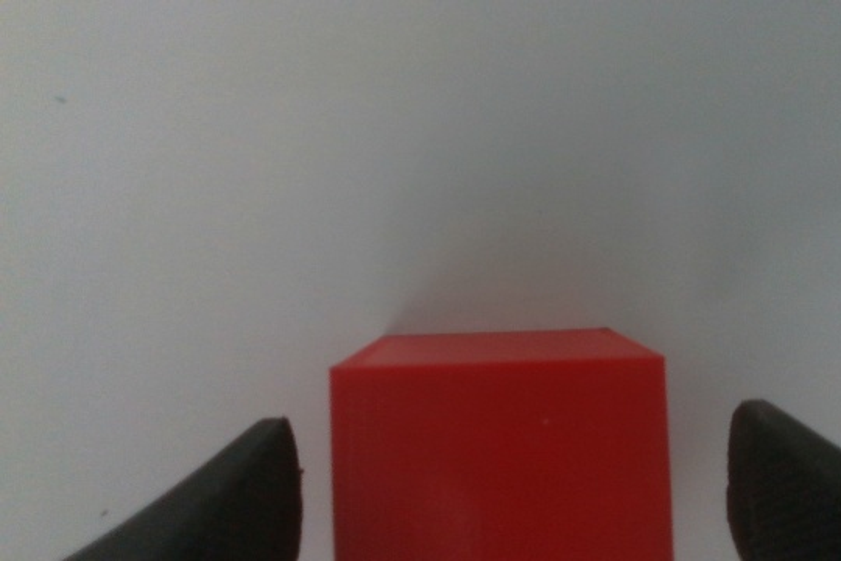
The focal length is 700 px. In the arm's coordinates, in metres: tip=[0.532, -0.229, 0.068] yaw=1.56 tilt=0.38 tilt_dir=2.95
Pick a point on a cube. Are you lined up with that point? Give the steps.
Cube: at (499, 444)
Spot straight below the gripper: (518, 457)
Error right in the image ≈ -0.003 m
Error up in the image ≈ 0.003 m
Image right, in the arm's axes = (cos(yaw), sin(yaw)) = (cos(1.56), sin(1.56)) = (0.011, 1.000)
Image up, in the arm's axes = (-sin(yaw), cos(yaw)) = (-1.000, 0.011)
Move = error right * image right + error up * image up = -0.003 * (0.011, 1.000) + 0.003 * (-1.000, 0.011) = (-0.003, -0.003) m
New position = tip + move = (0.532, -0.229) + (-0.003, -0.003) = (0.529, -0.232) m
Length of the move = sqrt((-0.003)^2 + (-0.003)^2) = 0.004 m
Lined up (within 0.02 m)? 0.004 < 0.02, so yes
